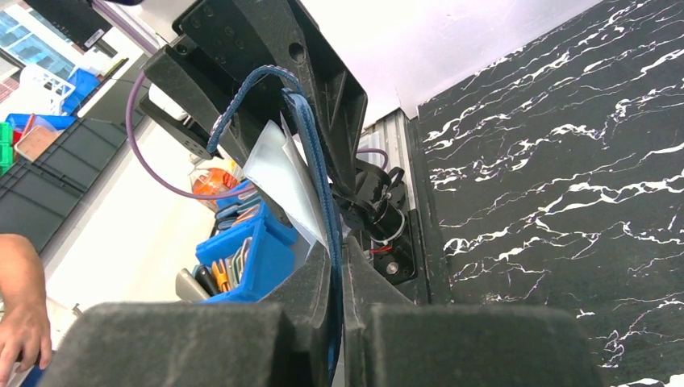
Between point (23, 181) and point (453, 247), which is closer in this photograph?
point (453, 247)

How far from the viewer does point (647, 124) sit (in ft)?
1.39

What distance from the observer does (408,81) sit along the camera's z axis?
0.73 metres

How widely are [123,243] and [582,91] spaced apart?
2361 mm

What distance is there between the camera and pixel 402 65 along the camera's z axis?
705mm

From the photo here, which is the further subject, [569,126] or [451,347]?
[569,126]

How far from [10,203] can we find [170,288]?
0.92 meters

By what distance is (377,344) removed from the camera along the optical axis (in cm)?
3.3

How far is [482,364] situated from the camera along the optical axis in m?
0.03

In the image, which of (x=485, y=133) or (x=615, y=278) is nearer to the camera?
(x=615, y=278)

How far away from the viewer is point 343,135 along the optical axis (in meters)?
0.21

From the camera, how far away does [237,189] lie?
31.96 inches

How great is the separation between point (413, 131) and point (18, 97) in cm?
257.7

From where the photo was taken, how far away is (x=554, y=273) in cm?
38.9

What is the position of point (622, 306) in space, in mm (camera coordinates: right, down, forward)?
(271, 106, 334)

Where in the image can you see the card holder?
(319, 160)

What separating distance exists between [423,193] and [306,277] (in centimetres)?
52.2

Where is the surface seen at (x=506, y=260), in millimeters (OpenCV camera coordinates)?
(204, 79, 433)
